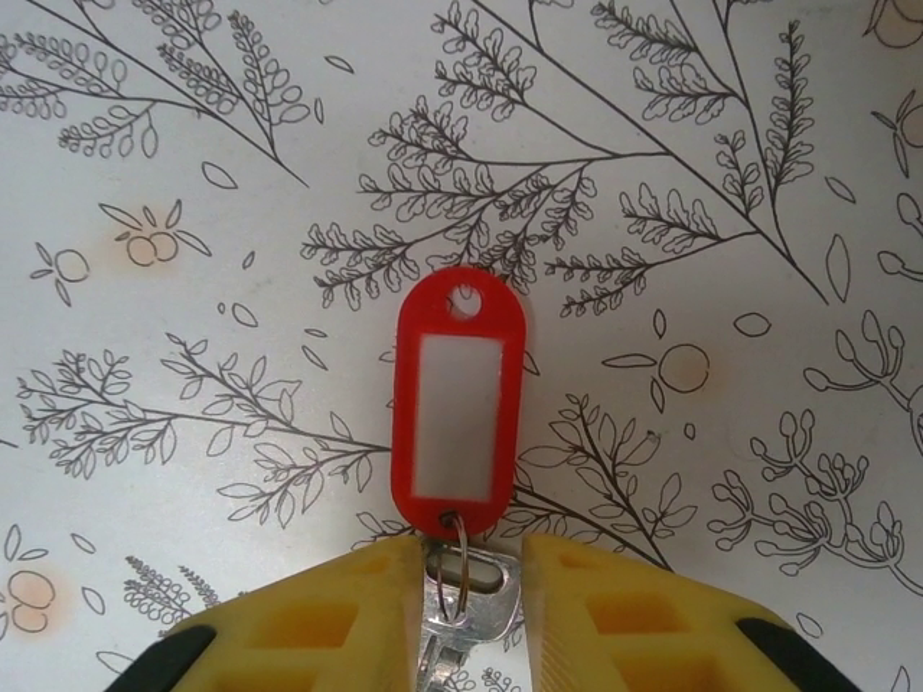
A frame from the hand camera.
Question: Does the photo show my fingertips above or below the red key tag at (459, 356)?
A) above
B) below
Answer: B)

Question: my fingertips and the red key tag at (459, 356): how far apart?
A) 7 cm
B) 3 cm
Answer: B)

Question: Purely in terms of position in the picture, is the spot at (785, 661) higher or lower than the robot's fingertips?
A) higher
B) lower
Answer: B)

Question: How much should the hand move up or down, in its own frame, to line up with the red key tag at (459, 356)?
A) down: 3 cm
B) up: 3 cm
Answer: B)

